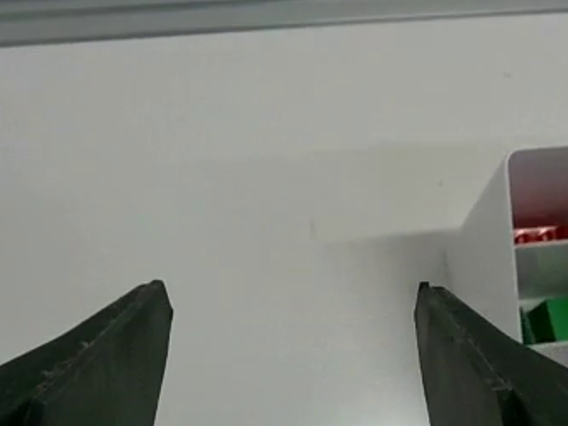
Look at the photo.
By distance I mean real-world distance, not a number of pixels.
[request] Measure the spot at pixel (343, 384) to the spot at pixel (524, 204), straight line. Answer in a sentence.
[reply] The actual distance between the spot at pixel (343, 384) and the spot at pixel (524, 204) is close to 16.4 cm.
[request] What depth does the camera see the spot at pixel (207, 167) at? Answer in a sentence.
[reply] The spot at pixel (207, 167) is at a depth of 48.7 cm.
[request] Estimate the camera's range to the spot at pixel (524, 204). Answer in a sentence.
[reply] Seen from the camera, the spot at pixel (524, 204) lies at a depth of 41.7 cm.
